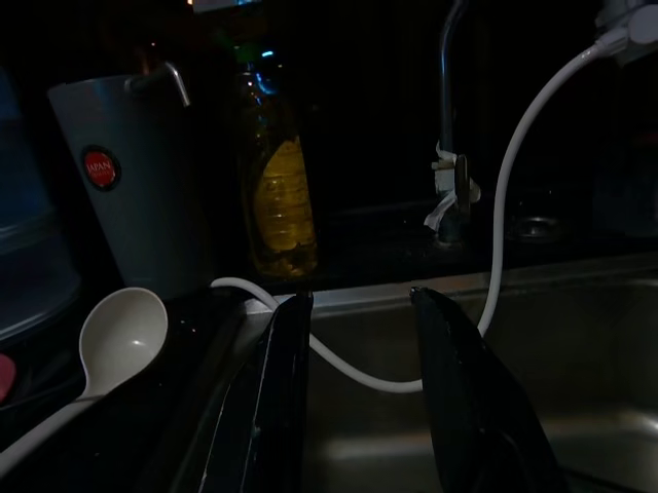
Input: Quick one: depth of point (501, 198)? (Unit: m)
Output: 0.418
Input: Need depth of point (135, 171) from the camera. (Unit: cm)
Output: 41.1
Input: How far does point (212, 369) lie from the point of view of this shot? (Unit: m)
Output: 0.363
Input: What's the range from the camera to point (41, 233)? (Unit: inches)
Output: 17.0
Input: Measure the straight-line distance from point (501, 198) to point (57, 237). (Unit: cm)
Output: 48.4
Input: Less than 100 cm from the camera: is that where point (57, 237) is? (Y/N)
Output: Y.
